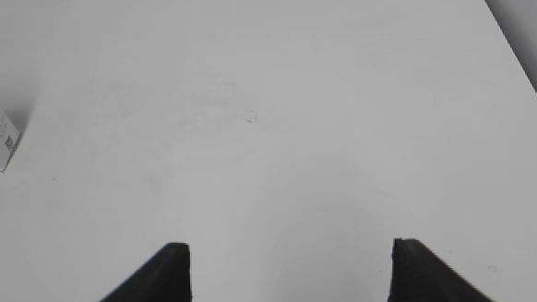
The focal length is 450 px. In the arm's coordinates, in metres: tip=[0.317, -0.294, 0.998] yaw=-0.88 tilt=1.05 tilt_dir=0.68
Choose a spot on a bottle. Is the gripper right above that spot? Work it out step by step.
Bottle: at (7, 140)
Where the gripper would land: below the picture
Gap right in the picture ≈ -0.266 m
Gap up in the picture ≈ 0.245 m
Picture right, in the arm's axes = (cos(yaw), sin(yaw)) = (cos(-0.88), sin(-0.88)) = (0.637, -0.771)
Picture up, in the arm's axes = (-sin(yaw), cos(yaw)) = (0.771, 0.637)
Move = gap right · picture right + gap up · picture up = -0.266 · (0.637, -0.771) + 0.245 · (0.771, 0.637) = (0.019, 0.361) m
New position = tip + move = (0.317, -0.294) + (0.019, 0.361) = (0.336, 0.067) m
Distance to move = √(0.019² + 0.361²) = 0.361 m
Lined up (within 0.02 m)? 0.361 ≥ 0.02, so no
